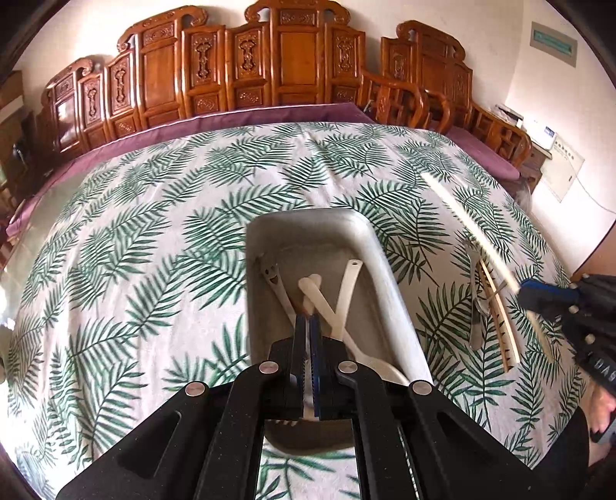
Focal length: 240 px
The z-distance from the camera to the grey metal tray seen at <381, 270> is 21 centimeters.
The depth of the cream utensil seen at <317, 295> is 22 centimeters.
Relative to the camera, the steel fork seen at <475, 299> sits at a depth of 24 centimeters.
Out of the cloth-covered table seen at <154, 231> and the white spoon seen at <348, 289>, closest to the camera is the white spoon.
In the real scene, the cream utensil seen at <317, 295> and the cloth-covered table seen at <154, 231> are separated by 24 centimeters, point to point.
Of the surface at <273, 185> and the purple undercloth seen at <249, 115>, the one nearer the lens is the surface at <273, 185>.
The distance separating the surface at <142, 137> and the purple undercloth seen at <249, 115> is roughly 52 centimeters.
